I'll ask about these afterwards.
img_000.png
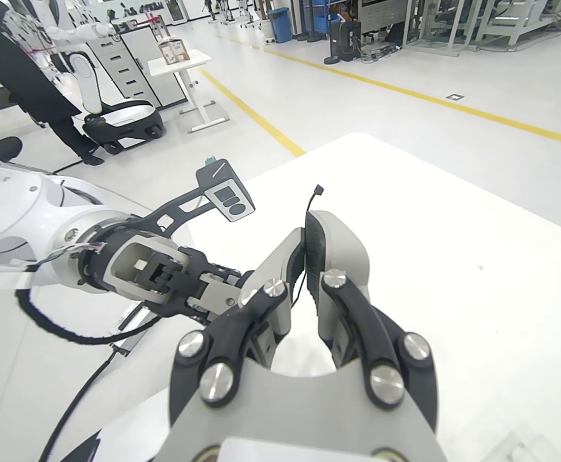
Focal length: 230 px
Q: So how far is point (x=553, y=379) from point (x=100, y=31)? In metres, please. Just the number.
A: 3.2
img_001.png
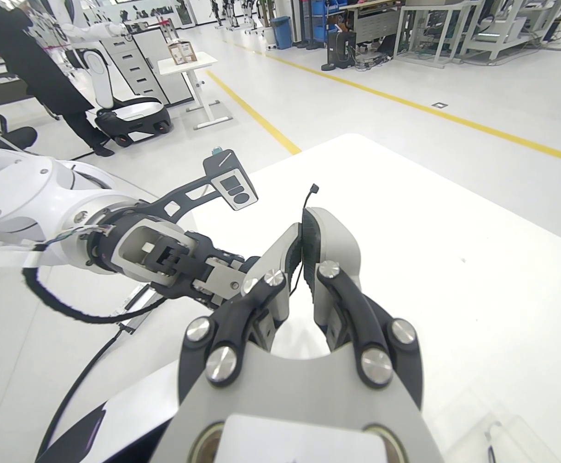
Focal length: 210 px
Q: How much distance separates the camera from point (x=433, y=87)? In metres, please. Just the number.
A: 2.2
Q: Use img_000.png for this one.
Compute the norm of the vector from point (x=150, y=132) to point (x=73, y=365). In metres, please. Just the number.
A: 2.4
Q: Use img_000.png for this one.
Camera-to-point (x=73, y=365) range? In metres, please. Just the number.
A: 1.2
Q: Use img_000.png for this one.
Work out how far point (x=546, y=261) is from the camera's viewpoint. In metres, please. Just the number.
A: 0.3
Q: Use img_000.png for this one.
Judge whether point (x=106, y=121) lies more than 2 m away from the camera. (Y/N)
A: Y
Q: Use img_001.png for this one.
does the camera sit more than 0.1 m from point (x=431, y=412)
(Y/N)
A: Y
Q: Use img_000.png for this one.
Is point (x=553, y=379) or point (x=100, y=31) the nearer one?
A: point (x=553, y=379)
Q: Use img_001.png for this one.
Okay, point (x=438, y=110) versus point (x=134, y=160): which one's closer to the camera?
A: point (x=438, y=110)
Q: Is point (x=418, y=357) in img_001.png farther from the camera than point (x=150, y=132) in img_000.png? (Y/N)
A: N
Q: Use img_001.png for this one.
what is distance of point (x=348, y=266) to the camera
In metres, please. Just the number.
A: 0.1
